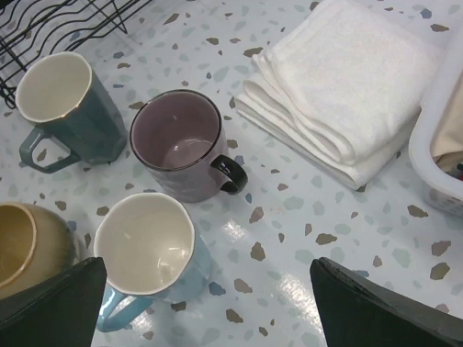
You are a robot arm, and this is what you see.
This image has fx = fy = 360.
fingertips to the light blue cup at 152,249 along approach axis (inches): 4.7
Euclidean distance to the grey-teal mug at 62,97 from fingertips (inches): 12.5
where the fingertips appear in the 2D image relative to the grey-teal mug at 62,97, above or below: below
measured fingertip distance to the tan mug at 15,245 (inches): 12.4
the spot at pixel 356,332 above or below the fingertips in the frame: below
